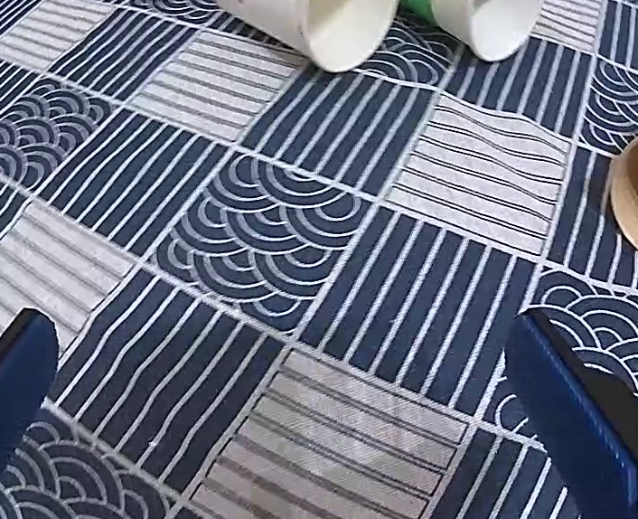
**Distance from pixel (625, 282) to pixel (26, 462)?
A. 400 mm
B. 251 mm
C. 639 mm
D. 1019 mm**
B.

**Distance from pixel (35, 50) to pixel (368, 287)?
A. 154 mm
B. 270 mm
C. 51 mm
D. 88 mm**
B.

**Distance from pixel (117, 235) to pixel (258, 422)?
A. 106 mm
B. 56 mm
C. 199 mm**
A.

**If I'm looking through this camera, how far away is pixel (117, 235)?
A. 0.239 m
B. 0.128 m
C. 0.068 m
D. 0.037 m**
A.

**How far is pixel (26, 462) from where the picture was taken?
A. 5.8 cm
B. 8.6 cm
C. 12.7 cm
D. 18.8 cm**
D.

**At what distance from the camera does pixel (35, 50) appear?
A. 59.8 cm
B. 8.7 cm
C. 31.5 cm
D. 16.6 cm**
C.

